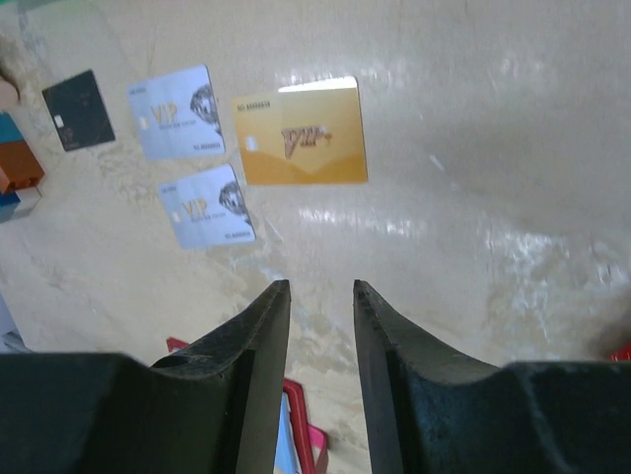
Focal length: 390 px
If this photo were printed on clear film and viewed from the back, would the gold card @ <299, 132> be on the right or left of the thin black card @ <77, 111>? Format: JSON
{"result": "left"}
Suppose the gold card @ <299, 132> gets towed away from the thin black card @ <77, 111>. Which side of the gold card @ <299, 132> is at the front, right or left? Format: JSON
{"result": "right"}
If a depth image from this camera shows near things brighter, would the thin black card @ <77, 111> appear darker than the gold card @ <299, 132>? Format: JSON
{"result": "yes"}
